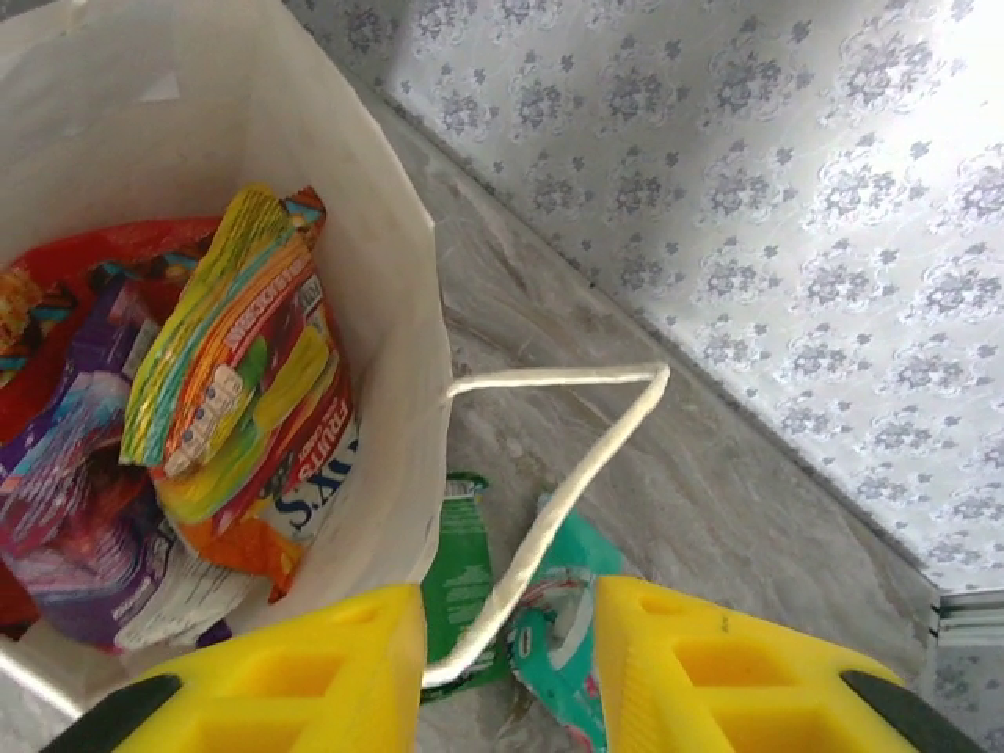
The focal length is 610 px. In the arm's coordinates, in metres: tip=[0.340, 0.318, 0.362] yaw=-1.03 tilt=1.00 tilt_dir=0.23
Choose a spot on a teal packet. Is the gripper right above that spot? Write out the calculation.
Teal packet: at (552, 620)
Going straight down, the gripper lands at: (267, 678)
Offset right in the picture ~ 0.172 m
Offset up in the picture ~ 0.033 m
Picture right, in the arm's axes = (cos(yaw), sin(yaw)) = (cos(-1.03), sin(-1.03)) = (0.515, -0.857)
Picture up, in the arm's axes = (-sin(yaw), cos(yaw)) = (0.857, 0.515)
Move = offset right * picture right + offset up * picture up = 0.172 * (0.515, -0.857) + 0.033 * (0.857, 0.515) = (0.117, -0.130) m
New position = tip + move = (0.340, 0.318) + (0.117, -0.130) = (0.457, 0.188) m
Length of the move = sqrt(0.117**2 + (-0.130)**2) = 0.175 m
Lined up (within 0.02 m)? 0.175 >= 0.02, so no
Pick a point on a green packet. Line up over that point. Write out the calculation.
Green packet: at (458, 581)
Going straight down, the gripper lands at: (267, 678)
Offset right in the picture ~ 0.106 m
Offset up in the picture ~ 0.056 m
Picture right, in the arm's axes = (cos(yaw), sin(yaw)) = (cos(-1.03), sin(-1.03)) = (0.515, -0.857)
Picture up, in the arm's axes = (-sin(yaw), cos(yaw)) = (0.857, 0.515)
Move = offset right * picture right + offset up * picture up = 0.106 * (0.515, -0.857) + 0.056 * (0.857, 0.515) = (0.103, -0.062) m
New position = tip + move = (0.340, 0.318) + (0.103, -0.062) = (0.443, 0.256) m
Length of the move = sqrt(0.103**2 + (-0.062)**2) = 0.120 m
Lined up to begin with (within 0.02 m)? 0.120 >= 0.02, so no
